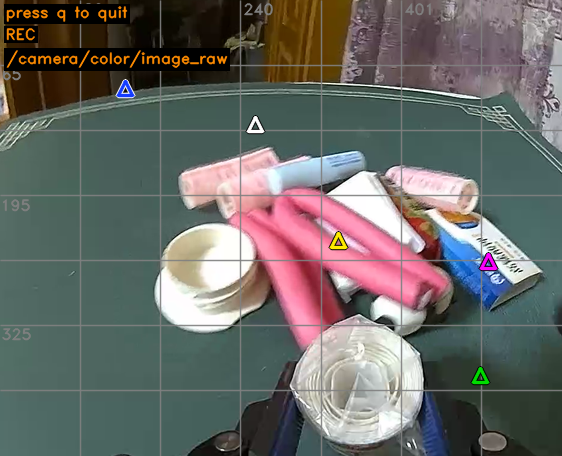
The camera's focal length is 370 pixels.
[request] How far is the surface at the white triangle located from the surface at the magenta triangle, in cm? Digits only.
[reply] 25.9
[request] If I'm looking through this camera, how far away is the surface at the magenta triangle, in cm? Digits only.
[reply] 20.2
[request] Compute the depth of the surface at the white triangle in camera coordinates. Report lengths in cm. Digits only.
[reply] 36.8
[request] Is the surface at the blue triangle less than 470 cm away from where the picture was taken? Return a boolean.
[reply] True
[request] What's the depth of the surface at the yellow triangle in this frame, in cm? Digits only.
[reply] 18.7
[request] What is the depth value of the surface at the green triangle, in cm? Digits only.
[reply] 16.3
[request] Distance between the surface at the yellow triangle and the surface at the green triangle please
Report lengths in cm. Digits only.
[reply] 10.5
